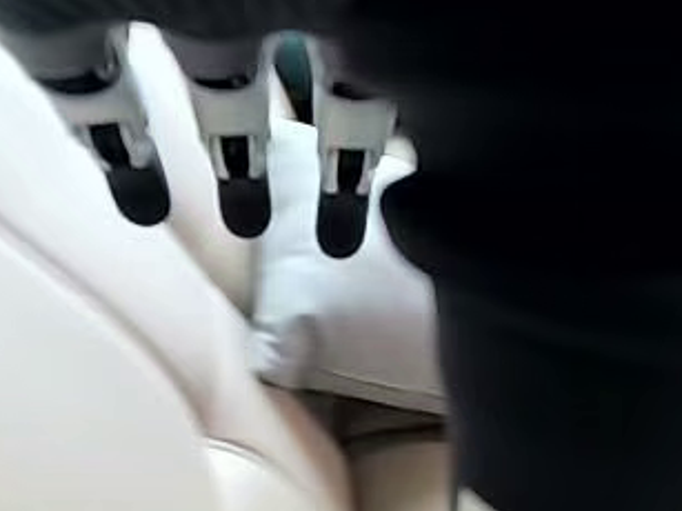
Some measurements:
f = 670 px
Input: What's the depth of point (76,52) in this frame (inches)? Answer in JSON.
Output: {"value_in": 3.7}
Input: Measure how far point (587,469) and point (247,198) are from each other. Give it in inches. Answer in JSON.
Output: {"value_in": 5.1}
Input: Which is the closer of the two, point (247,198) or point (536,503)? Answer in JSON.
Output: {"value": "point (536,503)"}
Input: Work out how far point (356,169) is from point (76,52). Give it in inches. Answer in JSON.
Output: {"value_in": 4.0}
